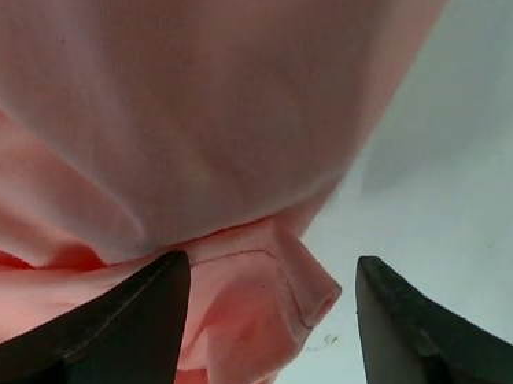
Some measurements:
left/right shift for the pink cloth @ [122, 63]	2.8 centimetres left
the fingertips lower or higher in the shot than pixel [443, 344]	higher
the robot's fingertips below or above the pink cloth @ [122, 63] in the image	below
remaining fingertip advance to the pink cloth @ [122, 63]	0.7 centimetres
